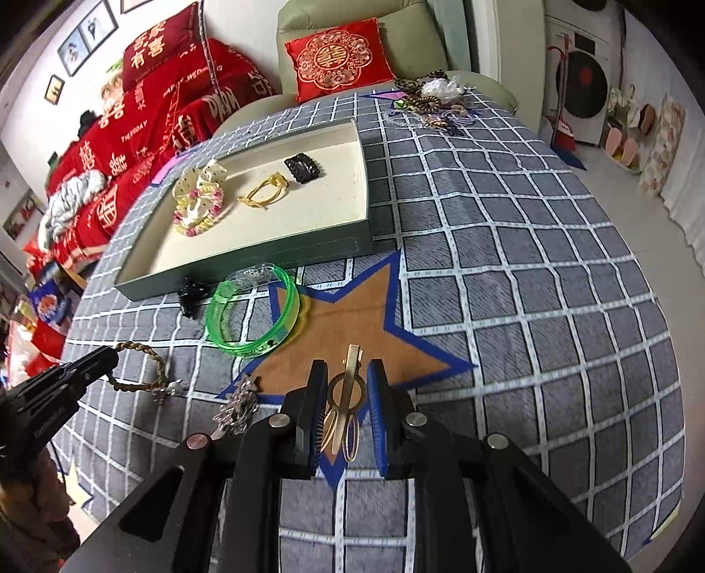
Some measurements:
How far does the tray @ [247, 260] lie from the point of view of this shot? 20.3 cm
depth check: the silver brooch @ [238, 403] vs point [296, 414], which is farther The silver brooch @ [238, 403]
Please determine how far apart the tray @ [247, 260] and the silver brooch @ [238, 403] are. 10.9 cm
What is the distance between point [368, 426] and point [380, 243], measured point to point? 13.6 cm
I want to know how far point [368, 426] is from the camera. 14.1 cm
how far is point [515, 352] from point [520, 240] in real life 9.7 cm
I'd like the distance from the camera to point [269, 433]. 6.8 cm
